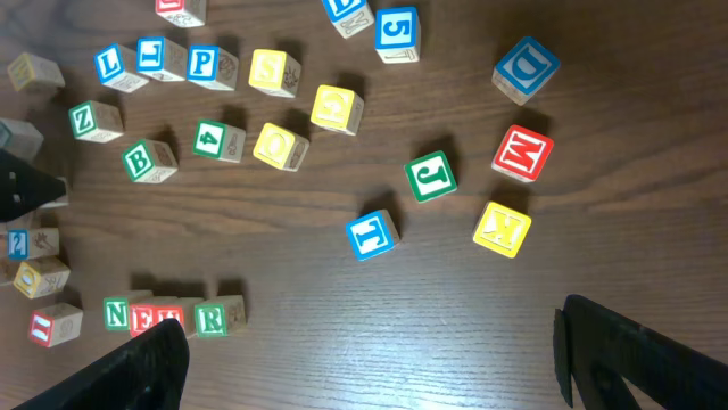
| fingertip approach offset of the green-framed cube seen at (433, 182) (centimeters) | 17.4 |
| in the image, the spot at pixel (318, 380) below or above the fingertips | below |
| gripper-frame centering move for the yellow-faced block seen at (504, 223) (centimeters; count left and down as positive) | [-9.7, 4.5] |
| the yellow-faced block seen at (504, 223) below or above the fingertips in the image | above |
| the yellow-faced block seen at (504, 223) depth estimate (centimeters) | 25.0 |
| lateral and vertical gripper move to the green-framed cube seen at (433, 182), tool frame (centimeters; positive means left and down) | [-5.1, 2.5] |
